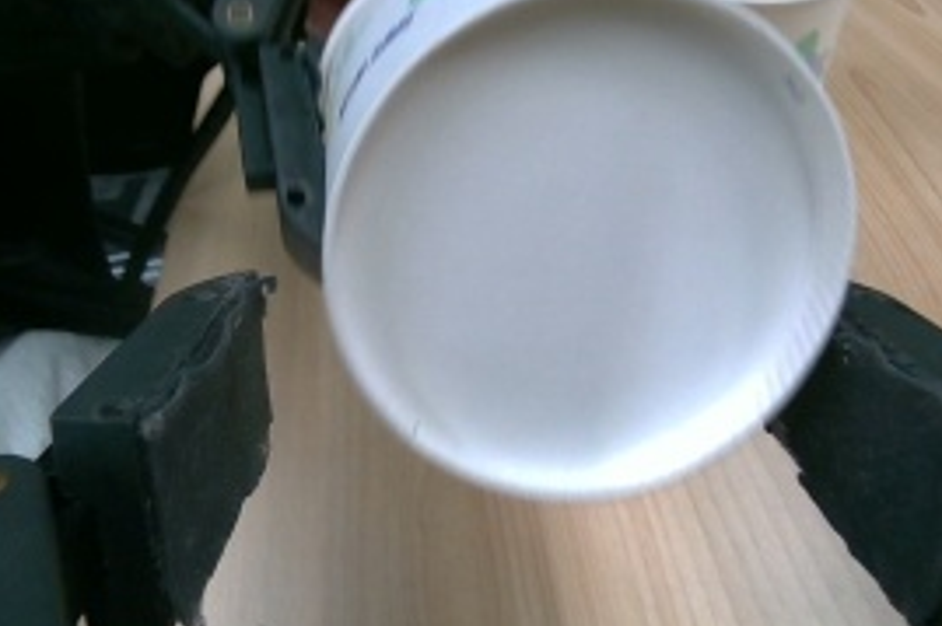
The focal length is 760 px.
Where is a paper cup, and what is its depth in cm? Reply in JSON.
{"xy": [590, 201], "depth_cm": 8.1}
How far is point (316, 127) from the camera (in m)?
0.13
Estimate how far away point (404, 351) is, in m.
0.08
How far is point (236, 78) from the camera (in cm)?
13.3
